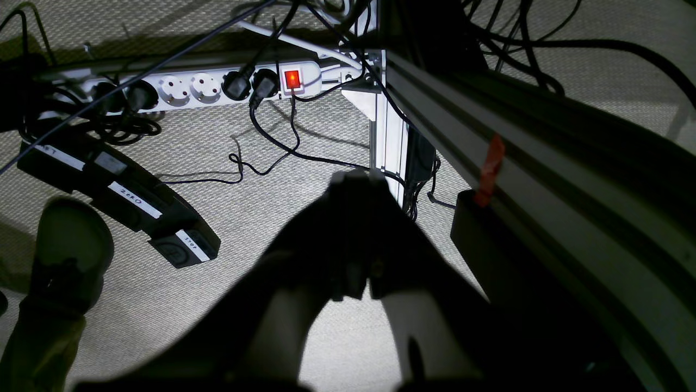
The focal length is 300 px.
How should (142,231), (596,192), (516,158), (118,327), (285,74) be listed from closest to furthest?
(596,192) < (516,158) < (285,74) < (142,231) < (118,327)

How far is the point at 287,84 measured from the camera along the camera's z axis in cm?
47.3

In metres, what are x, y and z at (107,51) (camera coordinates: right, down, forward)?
(-0.421, -0.253, 0.499)

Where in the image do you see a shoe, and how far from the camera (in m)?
(71, 244), 0.631 m

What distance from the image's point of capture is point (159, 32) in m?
0.50

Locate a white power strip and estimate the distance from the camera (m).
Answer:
[217,87], 0.458 m

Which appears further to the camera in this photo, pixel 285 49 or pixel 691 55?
pixel 691 55

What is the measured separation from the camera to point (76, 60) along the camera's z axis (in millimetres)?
497

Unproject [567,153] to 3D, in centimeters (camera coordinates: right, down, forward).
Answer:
(10.5, -2.2, 14.4)

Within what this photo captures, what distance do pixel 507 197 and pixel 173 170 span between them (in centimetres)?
66.4

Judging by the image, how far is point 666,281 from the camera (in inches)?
4.04

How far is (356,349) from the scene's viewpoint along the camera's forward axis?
1.02 meters

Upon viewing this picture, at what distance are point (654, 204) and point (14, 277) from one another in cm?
115.1

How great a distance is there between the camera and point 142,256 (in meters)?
0.75

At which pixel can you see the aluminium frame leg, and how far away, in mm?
(389, 135), 572 mm

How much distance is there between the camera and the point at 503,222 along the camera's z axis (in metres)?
0.19

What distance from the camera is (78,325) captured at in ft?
2.15

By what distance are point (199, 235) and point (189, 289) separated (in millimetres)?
274

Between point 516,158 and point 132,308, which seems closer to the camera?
point 516,158

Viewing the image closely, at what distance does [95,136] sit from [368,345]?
946mm
